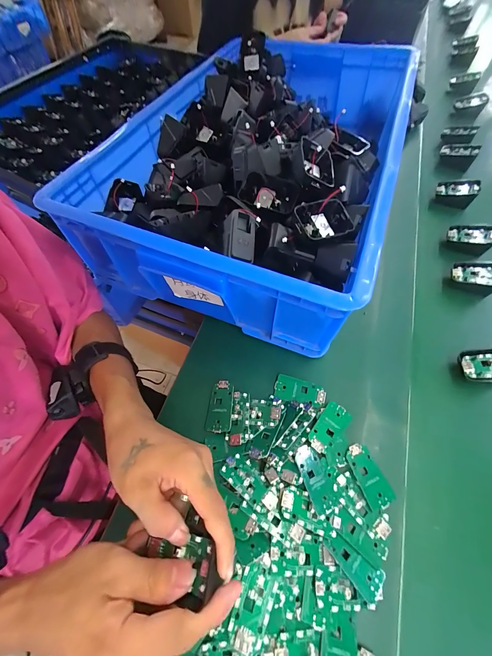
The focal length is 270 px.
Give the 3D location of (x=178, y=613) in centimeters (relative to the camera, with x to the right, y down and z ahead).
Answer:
(-4.4, 18.5, 17.7)

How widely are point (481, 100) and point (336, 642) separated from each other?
1.111 m

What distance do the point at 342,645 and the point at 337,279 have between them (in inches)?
13.31

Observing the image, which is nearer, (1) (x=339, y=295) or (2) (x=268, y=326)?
(1) (x=339, y=295)

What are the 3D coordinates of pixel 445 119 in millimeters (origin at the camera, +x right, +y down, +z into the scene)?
(558, -584, 767)

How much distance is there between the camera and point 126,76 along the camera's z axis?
804 millimetres

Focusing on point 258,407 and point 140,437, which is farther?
point 258,407

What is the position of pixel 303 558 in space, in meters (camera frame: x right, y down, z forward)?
(0.054, 0.218, 0.259)

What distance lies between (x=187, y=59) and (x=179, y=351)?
88.6cm

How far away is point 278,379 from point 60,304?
0.870 feet

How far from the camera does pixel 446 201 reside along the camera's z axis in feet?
1.772

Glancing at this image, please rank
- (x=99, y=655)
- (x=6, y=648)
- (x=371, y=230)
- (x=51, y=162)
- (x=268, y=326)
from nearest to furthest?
(x=99, y=655)
(x=6, y=648)
(x=371, y=230)
(x=268, y=326)
(x=51, y=162)

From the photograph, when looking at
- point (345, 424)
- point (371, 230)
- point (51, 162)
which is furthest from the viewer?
point (51, 162)

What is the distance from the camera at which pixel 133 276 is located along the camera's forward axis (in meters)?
0.394

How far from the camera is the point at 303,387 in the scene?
1.167ft

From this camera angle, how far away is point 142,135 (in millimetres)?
443

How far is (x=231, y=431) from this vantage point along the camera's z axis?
0.330m

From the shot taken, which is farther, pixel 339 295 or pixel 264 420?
pixel 264 420

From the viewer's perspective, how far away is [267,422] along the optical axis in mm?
327

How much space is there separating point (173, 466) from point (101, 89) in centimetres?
100.8

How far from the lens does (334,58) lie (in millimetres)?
573

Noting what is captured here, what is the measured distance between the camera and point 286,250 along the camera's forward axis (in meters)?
0.305

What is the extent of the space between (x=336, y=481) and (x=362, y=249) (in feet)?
0.825
